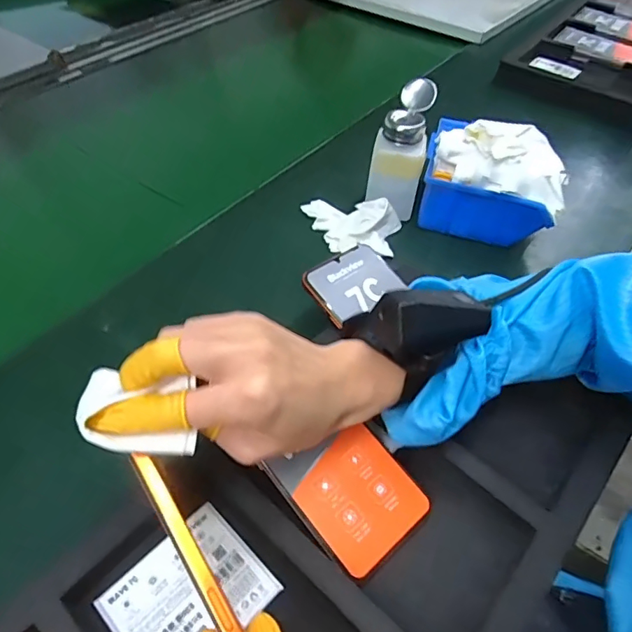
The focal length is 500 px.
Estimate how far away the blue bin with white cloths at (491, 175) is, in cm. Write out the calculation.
Endpoints: (423, 181), (567, 181)
Physical size ≈ 15.2 cm
Size in pixels = 567 − 423 = 144 px
Distance from the camera = focal length × physical size / size in pixels = 500 × 15.2 / 144 = 52.8 cm
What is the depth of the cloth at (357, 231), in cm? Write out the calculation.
Endpoints: (311, 227), (401, 225)
Physical size ≈ 9.5 cm
Size in pixels = √((401 − 311)² + (227 − 225)²) = 90 px
Distance from the camera = focal length × physical size / size in pixels = 500 × 9.5 / 90 = 52.8 cm
